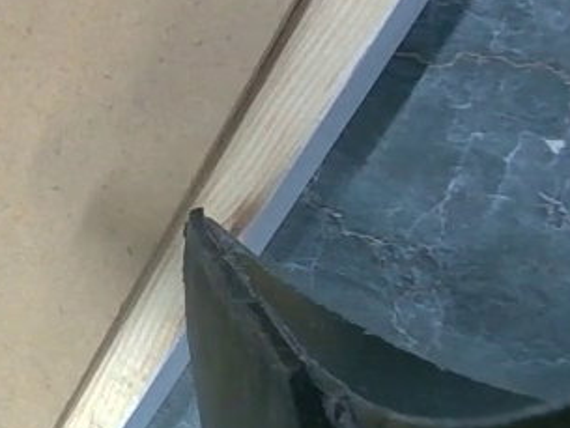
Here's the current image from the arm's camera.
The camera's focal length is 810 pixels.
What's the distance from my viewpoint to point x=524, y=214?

0.161 metres

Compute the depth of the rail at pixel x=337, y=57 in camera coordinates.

0.156 metres

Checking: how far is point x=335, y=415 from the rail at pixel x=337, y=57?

0.099 metres

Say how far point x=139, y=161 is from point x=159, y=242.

0.018 metres

